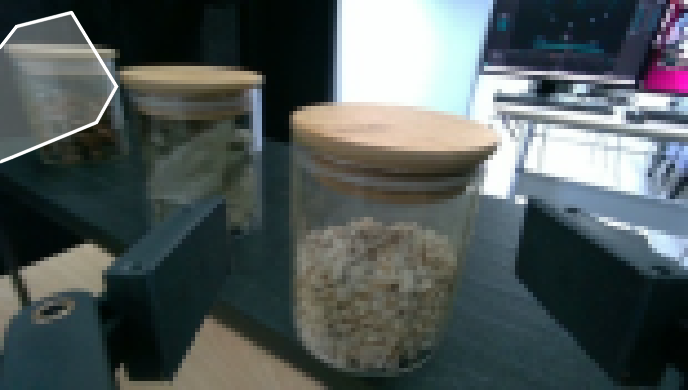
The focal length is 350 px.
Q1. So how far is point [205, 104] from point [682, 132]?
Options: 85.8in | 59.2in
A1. 59.2in

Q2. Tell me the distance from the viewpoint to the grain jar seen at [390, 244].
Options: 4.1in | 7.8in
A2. 4.1in

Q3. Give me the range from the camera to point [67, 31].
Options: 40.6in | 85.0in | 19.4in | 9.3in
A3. 40.6in

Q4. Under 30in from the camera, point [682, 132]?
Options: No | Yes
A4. No

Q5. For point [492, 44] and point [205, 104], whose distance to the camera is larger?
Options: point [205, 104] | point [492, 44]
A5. point [492, 44]

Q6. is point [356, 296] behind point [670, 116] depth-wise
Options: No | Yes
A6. No

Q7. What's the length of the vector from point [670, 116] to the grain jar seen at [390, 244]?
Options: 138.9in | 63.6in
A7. 63.6in

